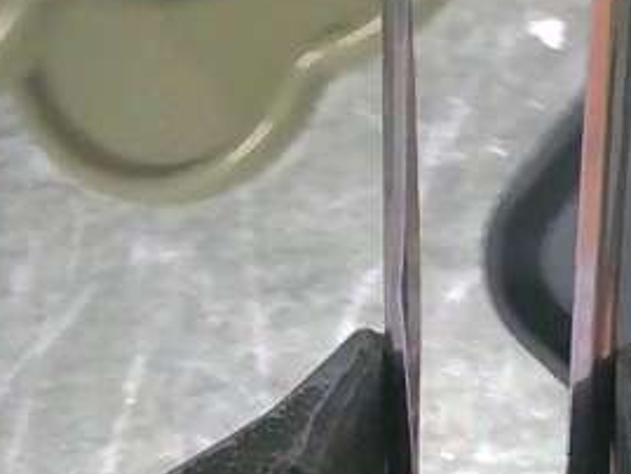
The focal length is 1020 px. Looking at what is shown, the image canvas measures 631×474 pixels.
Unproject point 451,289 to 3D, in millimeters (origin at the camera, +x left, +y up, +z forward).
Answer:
(-53, -20, 392)

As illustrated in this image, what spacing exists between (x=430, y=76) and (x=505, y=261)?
85 mm

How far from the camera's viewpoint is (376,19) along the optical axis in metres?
0.396

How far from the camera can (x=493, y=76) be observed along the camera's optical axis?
0.384 meters

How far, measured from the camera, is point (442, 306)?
0.394 m

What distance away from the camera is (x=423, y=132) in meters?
0.399

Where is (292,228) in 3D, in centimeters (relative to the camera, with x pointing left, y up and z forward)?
(0.7, 0.3, 42.9)

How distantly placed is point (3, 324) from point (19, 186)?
0.064 metres

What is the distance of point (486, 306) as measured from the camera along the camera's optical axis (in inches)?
15.12

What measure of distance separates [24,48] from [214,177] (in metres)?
0.128

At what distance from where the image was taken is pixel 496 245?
358 mm

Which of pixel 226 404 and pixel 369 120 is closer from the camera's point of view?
pixel 369 120

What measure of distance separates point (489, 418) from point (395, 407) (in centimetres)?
26.7

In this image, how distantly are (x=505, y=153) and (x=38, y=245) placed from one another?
0.750ft

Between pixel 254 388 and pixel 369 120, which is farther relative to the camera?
pixel 254 388

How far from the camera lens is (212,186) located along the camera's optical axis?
438 mm

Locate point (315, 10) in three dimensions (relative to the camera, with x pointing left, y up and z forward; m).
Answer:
(-0.002, 0.090, 0.415)

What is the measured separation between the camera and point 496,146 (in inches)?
15.08

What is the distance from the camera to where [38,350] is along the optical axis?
49.8 cm

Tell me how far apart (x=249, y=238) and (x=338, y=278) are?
45 millimetres
